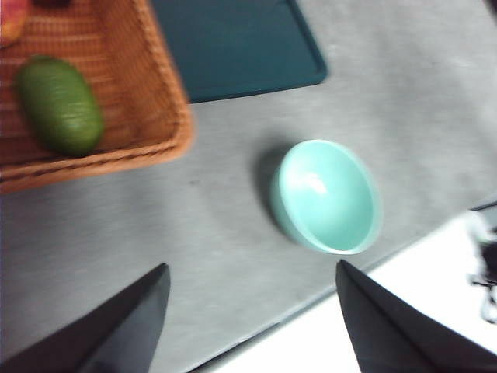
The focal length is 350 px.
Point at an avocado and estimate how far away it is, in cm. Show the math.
Position in the image: (60, 106)
Edge pixels: (28, 122), (91, 89)
Apparent size = √((91 − 28)² + (122 − 89)²) = 71 px
Physical size ≈ 5.1 cm
Distance = focal length × physical size / apparent size = 350 × 5.1 / 71 = 25.1 cm
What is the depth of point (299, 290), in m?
0.363
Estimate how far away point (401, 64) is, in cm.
58.7
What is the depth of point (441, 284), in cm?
46.2
